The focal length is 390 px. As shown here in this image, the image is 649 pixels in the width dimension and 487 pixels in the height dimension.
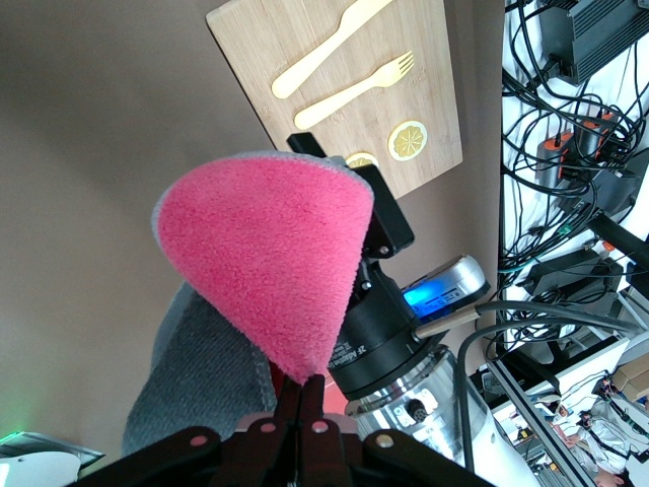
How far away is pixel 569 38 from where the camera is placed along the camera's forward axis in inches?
19.52

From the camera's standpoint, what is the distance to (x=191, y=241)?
162 mm

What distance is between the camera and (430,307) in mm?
280

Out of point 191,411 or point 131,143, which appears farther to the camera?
point 131,143

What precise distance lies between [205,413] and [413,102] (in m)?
0.454

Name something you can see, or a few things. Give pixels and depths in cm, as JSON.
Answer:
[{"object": "grey reverse", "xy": [203, 370], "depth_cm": 17.5}]

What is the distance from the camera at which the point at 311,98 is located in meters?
0.452

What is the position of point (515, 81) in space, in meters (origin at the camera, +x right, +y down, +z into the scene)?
(0.263, -0.233, 0.546)

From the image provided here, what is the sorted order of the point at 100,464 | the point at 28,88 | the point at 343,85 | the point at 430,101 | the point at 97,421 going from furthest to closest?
1. the point at 100,464
2. the point at 97,421
3. the point at 430,101
4. the point at 343,85
5. the point at 28,88

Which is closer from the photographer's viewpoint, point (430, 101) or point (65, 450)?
point (430, 101)

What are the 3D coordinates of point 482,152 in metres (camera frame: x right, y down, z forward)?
(0.241, -0.148, 0.610)

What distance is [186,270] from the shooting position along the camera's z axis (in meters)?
0.160

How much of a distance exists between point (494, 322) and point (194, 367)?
1.002 meters

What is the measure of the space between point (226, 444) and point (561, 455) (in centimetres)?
131.0

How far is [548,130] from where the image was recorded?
0.639m

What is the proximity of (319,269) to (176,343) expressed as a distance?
8.0cm

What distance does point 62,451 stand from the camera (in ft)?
2.289

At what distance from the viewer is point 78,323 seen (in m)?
0.546
